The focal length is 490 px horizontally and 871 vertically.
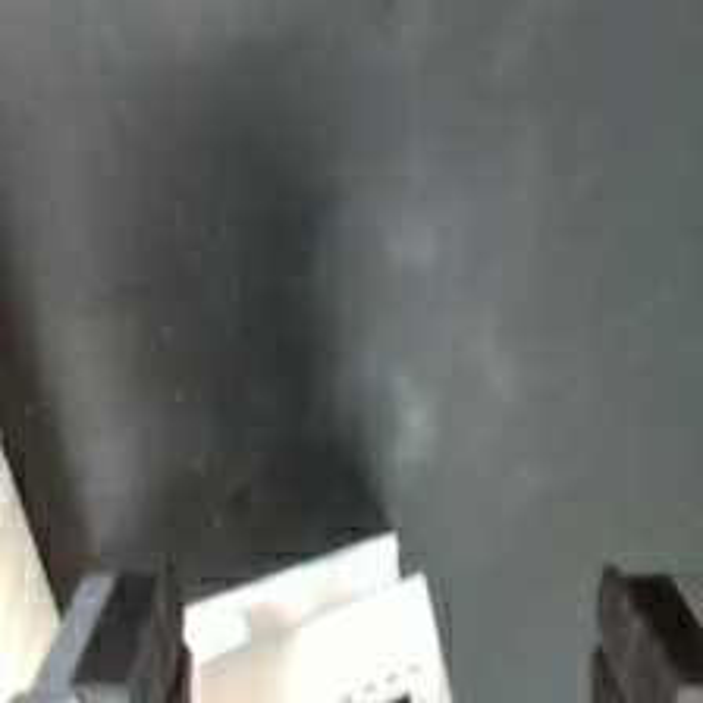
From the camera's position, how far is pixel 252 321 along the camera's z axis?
0.145 m

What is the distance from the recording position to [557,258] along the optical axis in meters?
0.157

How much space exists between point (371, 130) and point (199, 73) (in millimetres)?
45

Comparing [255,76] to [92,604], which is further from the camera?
[255,76]

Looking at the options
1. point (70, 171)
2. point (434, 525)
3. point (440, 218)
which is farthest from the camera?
point (434, 525)

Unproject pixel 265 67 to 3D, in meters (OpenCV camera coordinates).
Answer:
(-0.023, -0.039, 0.124)

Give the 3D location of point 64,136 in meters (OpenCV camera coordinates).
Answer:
(-0.071, -0.029, 0.121)

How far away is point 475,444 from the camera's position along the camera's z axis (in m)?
0.175

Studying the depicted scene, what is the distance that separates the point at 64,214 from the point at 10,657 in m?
0.070

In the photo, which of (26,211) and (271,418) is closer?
(26,211)

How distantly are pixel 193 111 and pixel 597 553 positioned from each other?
0.181m

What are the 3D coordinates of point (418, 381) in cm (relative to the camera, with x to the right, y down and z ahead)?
(2.0, 0.7, 16.2)

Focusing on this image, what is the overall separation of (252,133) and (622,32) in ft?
0.338

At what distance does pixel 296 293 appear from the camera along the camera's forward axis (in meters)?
0.145

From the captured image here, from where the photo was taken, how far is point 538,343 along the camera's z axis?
0.166m

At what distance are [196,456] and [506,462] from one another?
0.108m

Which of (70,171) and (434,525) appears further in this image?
(434,525)

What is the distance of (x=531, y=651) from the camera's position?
0.710 feet

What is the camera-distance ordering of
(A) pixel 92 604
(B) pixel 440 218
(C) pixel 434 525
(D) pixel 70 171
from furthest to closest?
(C) pixel 434 525 → (B) pixel 440 218 → (D) pixel 70 171 → (A) pixel 92 604

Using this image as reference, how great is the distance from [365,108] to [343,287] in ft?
0.100

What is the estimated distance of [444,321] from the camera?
0.157m

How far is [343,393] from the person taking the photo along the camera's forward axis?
6.23 inches

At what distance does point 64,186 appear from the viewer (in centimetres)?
12.4
